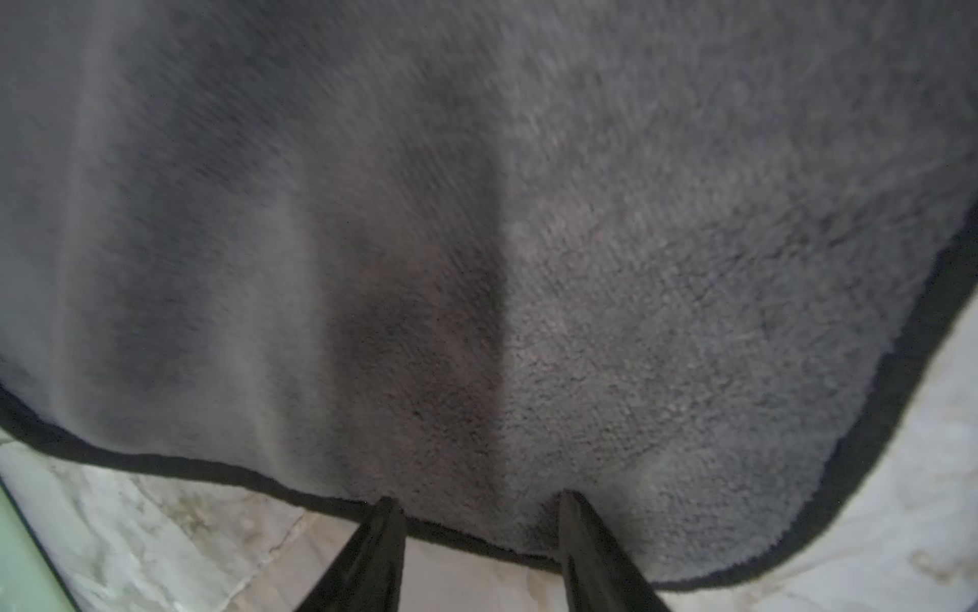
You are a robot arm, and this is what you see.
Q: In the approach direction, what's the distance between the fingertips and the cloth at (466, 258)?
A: Approx. 0.011 meters
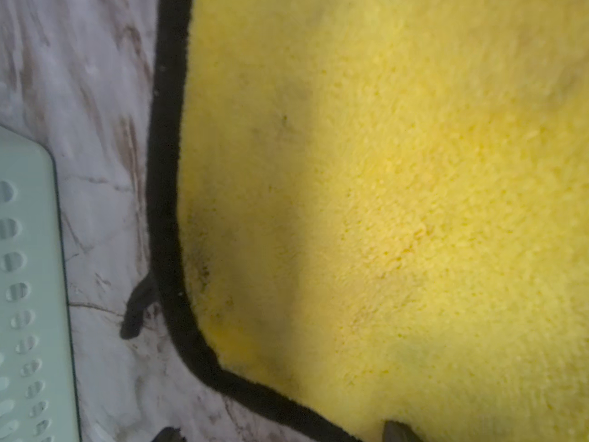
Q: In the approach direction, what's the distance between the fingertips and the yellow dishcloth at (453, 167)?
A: Approx. 0.010 meters
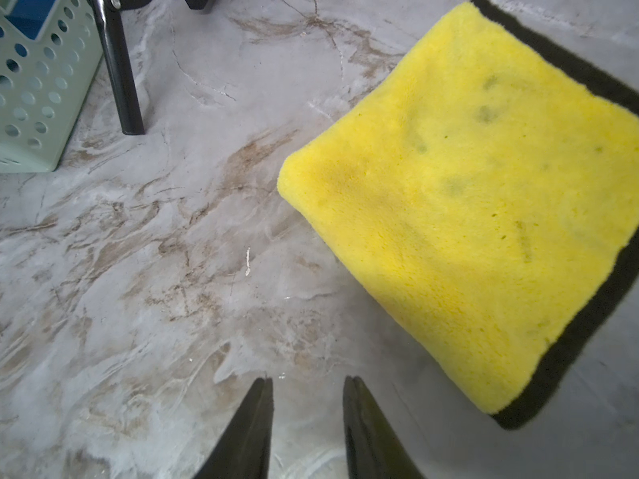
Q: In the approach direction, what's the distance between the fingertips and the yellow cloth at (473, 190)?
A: Approx. 0.071 meters
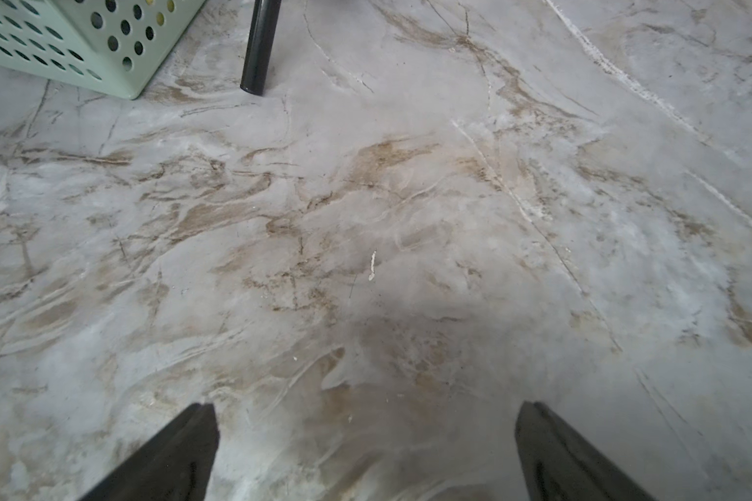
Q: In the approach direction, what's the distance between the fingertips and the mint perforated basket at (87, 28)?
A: Approx. 0.158 meters
